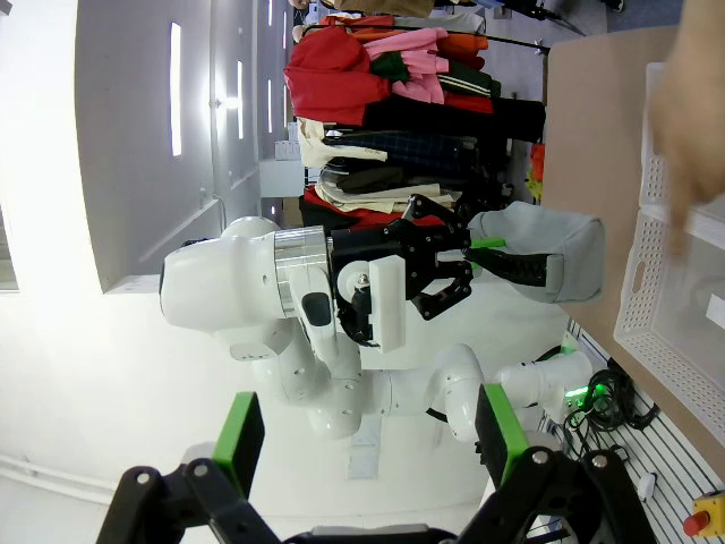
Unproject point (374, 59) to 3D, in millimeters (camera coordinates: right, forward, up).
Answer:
(31, 1549, 922)

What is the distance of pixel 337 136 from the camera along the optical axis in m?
1.716

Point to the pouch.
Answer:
[544, 255]

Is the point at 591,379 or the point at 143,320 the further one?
the point at 143,320

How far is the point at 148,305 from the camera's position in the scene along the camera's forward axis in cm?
182.4

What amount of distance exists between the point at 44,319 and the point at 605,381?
2.536m

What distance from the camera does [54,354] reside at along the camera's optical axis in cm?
186.0

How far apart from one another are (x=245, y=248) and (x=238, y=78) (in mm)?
4820

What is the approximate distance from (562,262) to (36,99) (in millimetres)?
2202

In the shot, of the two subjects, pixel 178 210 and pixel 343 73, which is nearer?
pixel 343 73

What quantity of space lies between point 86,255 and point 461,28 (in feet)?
10.568

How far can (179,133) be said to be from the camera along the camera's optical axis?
9.141ft

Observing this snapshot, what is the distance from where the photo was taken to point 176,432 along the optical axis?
208.6cm

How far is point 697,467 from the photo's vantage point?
0.516 m

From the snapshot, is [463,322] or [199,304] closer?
[199,304]

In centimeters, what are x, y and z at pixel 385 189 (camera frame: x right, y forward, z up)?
(8.6, 185.5, 41.5)

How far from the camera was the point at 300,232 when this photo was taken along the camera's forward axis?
1.304 ft

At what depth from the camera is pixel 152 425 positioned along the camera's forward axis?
206.4 cm
